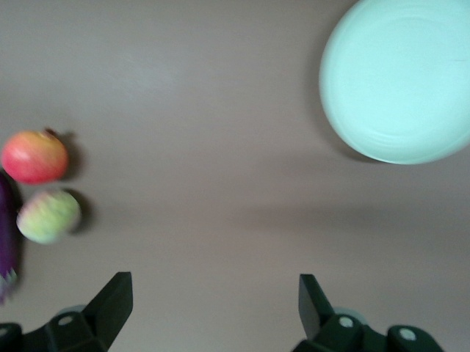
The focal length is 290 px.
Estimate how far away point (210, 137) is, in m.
0.42
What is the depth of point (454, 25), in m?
0.36
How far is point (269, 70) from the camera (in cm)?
39.2
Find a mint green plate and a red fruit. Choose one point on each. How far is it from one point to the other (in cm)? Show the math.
Mint green plate: pixel (395, 66), depth ≈ 37.7 cm
Red fruit: pixel (34, 157), depth ≈ 38.3 cm
Offset across the image ≈ 50.2 cm
Depth offset = 38.3 − 37.7 = 0.6 cm
Total distance = √(offset across the image² + depth offset²) = √(50.2² + 0.6²) = 50.2 cm
